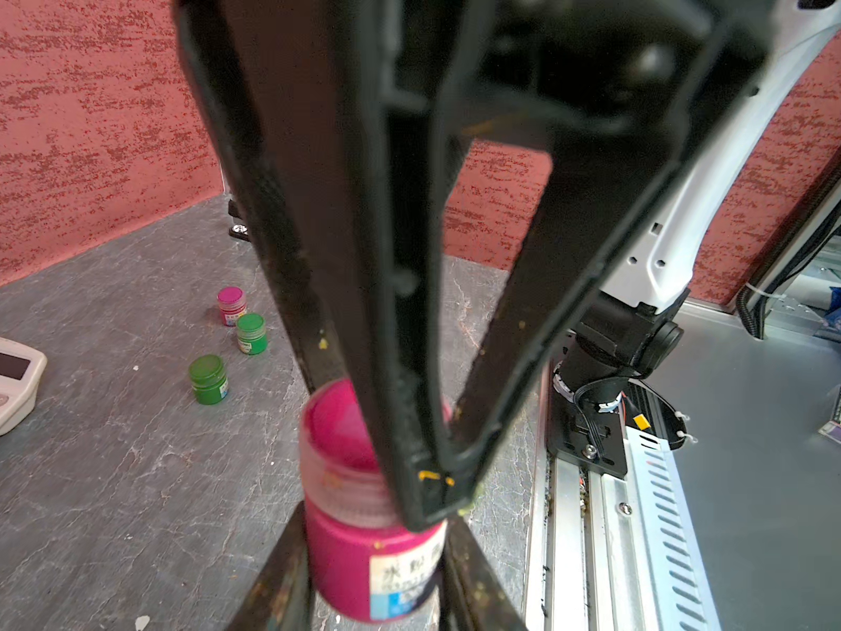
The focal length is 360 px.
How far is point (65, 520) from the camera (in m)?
0.28
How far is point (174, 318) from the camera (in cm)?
46.8
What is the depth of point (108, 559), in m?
0.26
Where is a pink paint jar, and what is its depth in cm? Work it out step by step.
Location: (232, 298)
Endpoints: (230, 286), (234, 325)
Span in pixels = √((234 - 230)² + (325 - 286)²) = 39 px
Actual span ≈ 4.8 cm
Depth = focal length × actual span / span in pixels = 360 × 4.8 / 39 = 44.3 cm
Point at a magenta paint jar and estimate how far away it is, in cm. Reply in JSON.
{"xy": [372, 561], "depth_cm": 6.6}
